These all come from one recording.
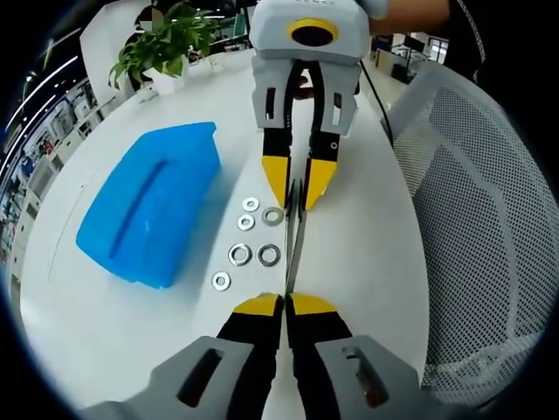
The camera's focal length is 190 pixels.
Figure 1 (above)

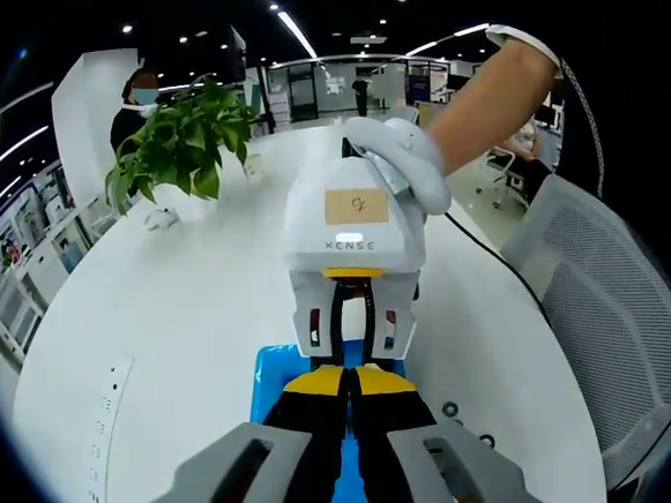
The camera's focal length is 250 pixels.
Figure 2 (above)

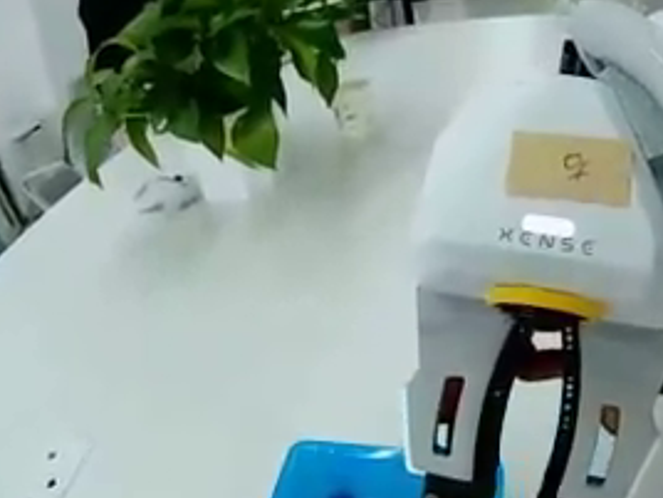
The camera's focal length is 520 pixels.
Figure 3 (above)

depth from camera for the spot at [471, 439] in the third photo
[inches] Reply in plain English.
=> I'd say 6.1 inches.
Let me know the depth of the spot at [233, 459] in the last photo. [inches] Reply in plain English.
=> It's roughly 14.0 inches from the lens.
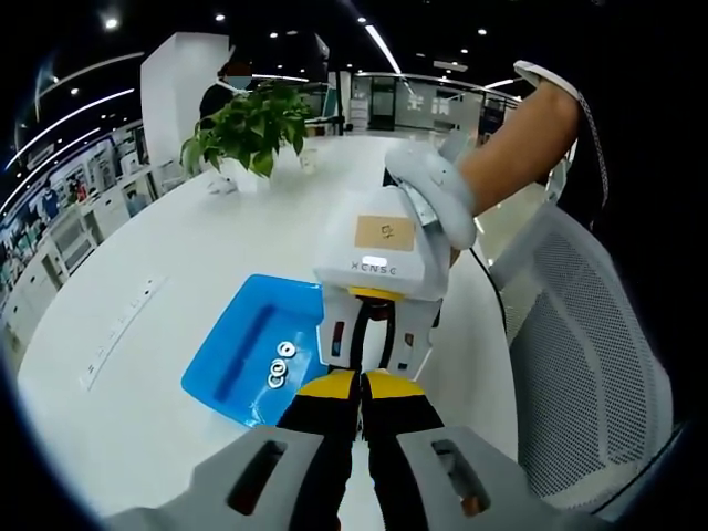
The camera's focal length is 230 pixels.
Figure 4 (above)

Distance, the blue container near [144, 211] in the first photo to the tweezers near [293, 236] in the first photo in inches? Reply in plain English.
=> 6.7 inches
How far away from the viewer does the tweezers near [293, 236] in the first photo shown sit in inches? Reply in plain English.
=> Estimated at 5.9 inches.
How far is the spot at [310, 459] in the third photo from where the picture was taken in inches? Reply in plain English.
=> The camera is 11.1 inches from the spot at [310, 459] in the third photo.
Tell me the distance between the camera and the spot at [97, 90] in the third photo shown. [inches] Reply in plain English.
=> Depth: 23.8 inches.
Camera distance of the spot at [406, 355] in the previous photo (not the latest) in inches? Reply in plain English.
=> I'd say 15.5 inches.
